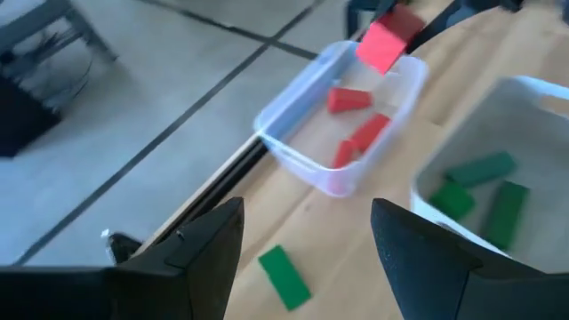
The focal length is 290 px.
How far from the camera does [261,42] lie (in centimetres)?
218.6

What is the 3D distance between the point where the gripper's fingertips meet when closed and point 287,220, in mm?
262

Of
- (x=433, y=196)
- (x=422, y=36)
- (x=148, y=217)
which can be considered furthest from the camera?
(x=148, y=217)

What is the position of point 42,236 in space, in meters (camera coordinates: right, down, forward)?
(-1.395, 0.424, 1.625)

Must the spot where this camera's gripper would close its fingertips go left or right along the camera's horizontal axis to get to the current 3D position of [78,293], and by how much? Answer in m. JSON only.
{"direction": "left", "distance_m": 0.036}

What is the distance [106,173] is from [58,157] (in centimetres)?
52.6

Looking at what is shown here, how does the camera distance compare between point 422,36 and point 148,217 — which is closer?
point 422,36

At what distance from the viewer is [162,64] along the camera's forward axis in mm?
2358

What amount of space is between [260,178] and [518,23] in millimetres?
489

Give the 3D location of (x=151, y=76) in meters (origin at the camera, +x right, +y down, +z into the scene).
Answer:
(-1.086, -0.697, 2.303)

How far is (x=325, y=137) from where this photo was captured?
1.396ft

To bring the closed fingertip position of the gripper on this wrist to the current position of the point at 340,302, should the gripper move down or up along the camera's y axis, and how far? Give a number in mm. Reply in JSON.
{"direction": "down", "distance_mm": 127}

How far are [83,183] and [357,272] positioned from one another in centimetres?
200.8

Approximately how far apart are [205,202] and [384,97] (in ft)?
1.007

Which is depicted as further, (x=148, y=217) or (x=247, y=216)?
(x=148, y=217)

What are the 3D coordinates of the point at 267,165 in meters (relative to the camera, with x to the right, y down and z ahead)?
(-0.028, 0.005, 0.423)

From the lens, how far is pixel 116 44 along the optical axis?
2.743m

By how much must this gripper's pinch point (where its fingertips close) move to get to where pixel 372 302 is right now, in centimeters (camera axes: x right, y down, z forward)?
(7.7, 12.4, 18.3)

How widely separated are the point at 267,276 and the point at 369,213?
142 mm

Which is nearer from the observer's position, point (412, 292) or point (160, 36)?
point (412, 292)

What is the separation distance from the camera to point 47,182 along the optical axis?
1.881 metres

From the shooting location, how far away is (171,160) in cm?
171.8

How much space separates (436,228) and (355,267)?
0.839ft

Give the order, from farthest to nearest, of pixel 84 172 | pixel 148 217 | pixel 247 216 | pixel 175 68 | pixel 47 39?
pixel 47 39, pixel 175 68, pixel 84 172, pixel 148 217, pixel 247 216

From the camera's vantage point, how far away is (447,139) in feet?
0.950

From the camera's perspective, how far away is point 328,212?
35.9 centimetres

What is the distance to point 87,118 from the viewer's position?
7.149 feet
